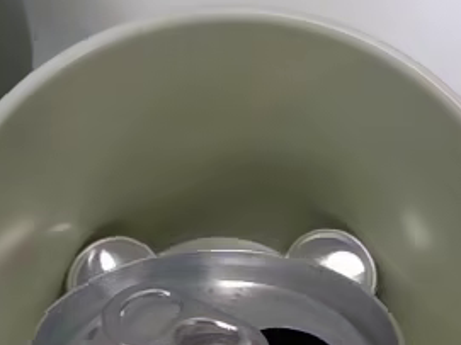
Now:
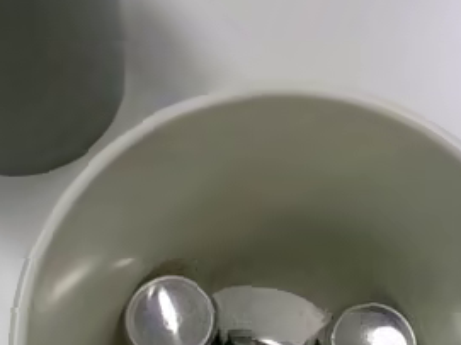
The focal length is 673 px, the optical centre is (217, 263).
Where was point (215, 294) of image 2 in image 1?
[164, 250]
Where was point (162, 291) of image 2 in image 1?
[103, 253]
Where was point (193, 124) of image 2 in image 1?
[92, 66]
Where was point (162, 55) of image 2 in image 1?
[69, 1]
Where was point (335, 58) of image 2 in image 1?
out of view
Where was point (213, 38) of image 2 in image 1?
out of view
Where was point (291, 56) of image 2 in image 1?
out of view
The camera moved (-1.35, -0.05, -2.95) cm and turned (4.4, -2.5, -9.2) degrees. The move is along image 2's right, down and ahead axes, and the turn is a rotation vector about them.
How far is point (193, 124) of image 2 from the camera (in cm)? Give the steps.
Match in image 1: (92, 66)
Lens distortion: small
Without the rotation = (92, 66) rotated by (-4.4, 2.5, 9.2) degrees = (152, 107)
Parallax in x = 152 - 193 = -41 px
Pixels from centre = 152 - 217 = -65 px
Depth = (focal length * move right - pixels from centre * move ahead) / parallax = (673 * (-1.35) - (-65) * (-2.95)) / (-41) = (-908.55 - 191.75) / (-41) = -1100.3 / (-41) = 26.8 cm
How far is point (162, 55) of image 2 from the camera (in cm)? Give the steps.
Match in image 1: (69, 1)
Lens distortion: small
Without the rotation = (69, 1) rotated by (-4.4, 2.5, 9.2) degrees = (141, 43)
Parallax in x = 141 - 162 = -21 px
Pixels from centre = 141 - 217 = -76 px
Depth = (focal length * move right - pixels from centre * move ahead) / parallax = (673 * (-1.35) - (-76) * (-2.95)) / (-21) = (-908.55 - 224.2) / (-21) = -1132.75 / (-21) = 53.9 cm
